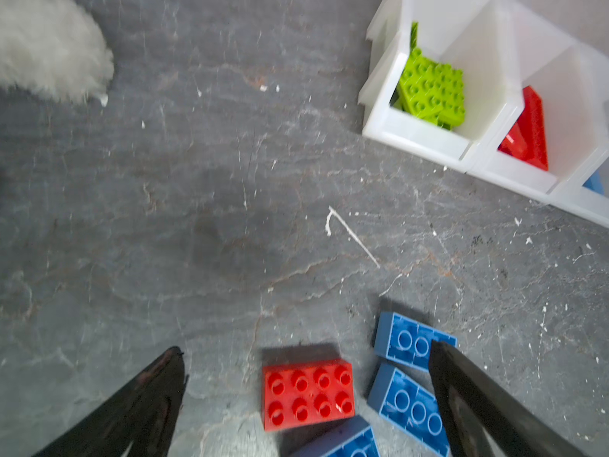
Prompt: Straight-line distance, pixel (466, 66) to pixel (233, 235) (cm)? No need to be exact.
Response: Approx. 30cm.

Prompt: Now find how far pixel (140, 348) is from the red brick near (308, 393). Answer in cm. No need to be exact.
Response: Approx. 12cm.

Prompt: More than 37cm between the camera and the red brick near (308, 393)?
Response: No.

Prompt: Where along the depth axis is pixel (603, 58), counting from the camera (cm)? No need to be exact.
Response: Approx. 29cm.

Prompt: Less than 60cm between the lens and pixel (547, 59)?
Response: Yes.

